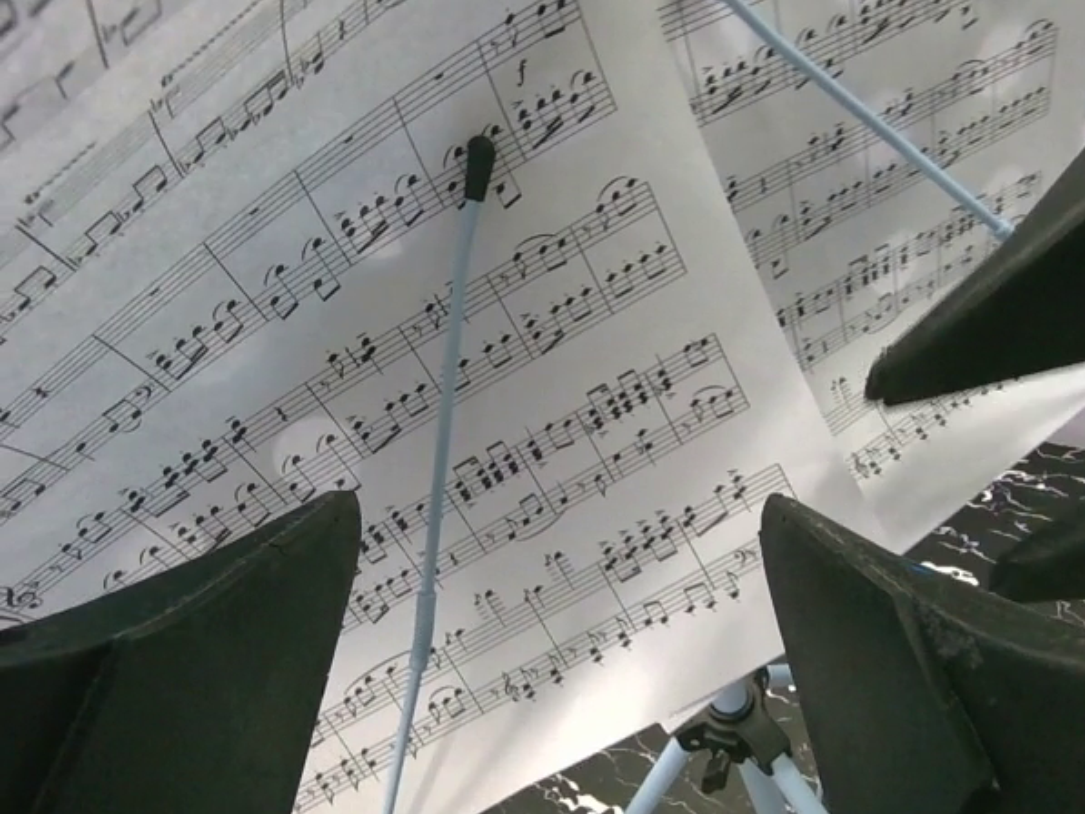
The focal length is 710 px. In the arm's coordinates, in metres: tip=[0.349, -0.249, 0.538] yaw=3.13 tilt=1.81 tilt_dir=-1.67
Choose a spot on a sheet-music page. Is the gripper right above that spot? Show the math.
Sheet-music page: at (228, 309)
Where the gripper would land: (657, 722)
Offset right in the picture: about -0.053 m
Offset up in the picture: about 0.021 m
Picture right, in the arm's axes = (cos(yaw), sin(yaw)) = (cos(3.13), sin(3.13)) = (-1.000, 0.012)
Picture up, in the arm's axes = (-sin(yaw), cos(yaw)) = (-0.012, -1.000)
Move = offset right * picture right + offset up * picture up = -0.053 * (-1.000, 0.012) + 0.021 * (-0.012, -1.000) = (0.053, -0.022) m
Goal = tip + move = (0.349, -0.249) + (0.053, -0.022) = (0.402, -0.271) m
Distance to move = sqrt(0.053^2 + (-0.022)^2) = 0.057 m
Lined up (within 0.02 m)? 0.057 >= 0.02, so no
